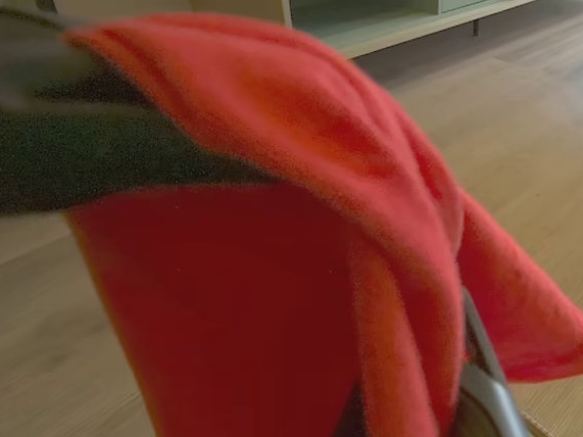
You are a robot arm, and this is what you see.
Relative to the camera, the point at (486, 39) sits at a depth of 182.1 centimeters.
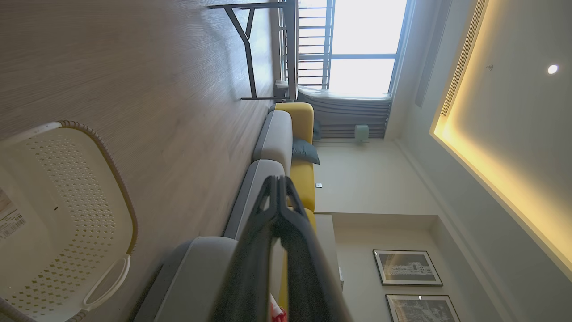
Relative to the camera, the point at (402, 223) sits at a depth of 263.0 centimeters.
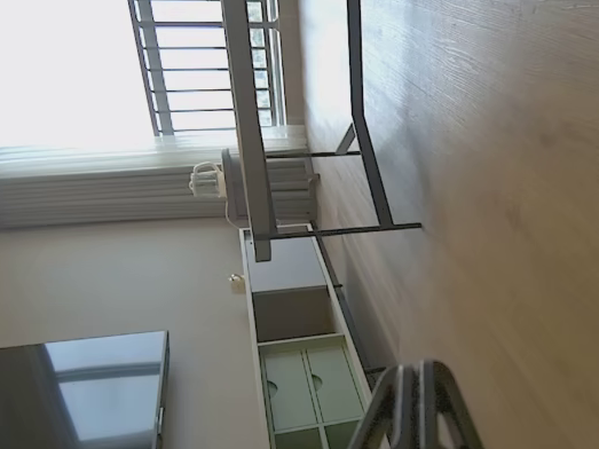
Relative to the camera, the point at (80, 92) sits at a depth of 391.3 centimeters.
